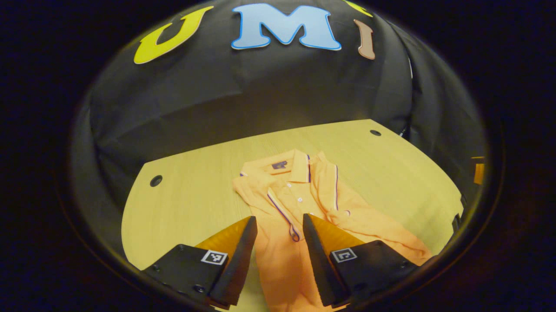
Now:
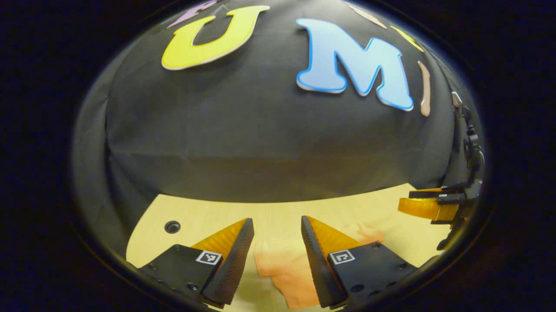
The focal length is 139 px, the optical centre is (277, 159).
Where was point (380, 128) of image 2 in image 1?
[313, 67]
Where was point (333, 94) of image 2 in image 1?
[261, 48]
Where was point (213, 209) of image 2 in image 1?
[188, 156]
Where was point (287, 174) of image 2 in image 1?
[238, 111]
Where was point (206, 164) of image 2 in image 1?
[177, 118]
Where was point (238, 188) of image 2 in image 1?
[204, 132]
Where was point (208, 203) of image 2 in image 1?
[184, 154]
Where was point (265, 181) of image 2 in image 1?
[222, 120]
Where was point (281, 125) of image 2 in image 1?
[224, 75]
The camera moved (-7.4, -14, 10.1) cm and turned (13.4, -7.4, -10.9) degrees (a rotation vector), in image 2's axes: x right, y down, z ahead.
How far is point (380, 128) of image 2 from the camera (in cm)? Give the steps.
Match in image 1: (313, 67)
Lens distortion: too large to triangulate
Estimated depth ≈ 33.2 cm
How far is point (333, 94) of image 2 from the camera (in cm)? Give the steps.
Match in image 1: (261, 48)
Lens distortion: too large to triangulate
Estimated depth ≈ 28.4 cm
